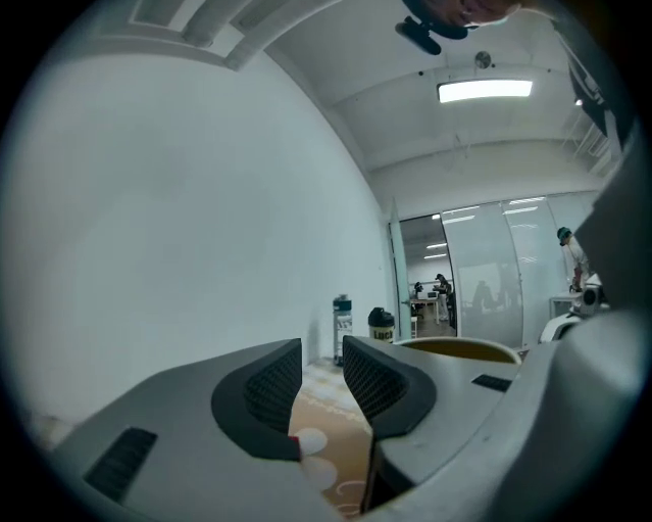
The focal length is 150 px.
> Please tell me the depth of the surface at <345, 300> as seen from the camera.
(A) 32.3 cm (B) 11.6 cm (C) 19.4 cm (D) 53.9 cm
(D)
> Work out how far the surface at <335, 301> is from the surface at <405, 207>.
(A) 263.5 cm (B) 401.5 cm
(A)
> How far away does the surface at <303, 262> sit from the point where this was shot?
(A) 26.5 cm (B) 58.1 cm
(B)
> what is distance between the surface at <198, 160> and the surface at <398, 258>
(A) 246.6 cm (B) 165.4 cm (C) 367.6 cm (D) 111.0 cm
(A)
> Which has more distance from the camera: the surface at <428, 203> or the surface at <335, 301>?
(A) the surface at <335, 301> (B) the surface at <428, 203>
(B)
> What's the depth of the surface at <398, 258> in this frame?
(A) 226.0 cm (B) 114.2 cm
(A)
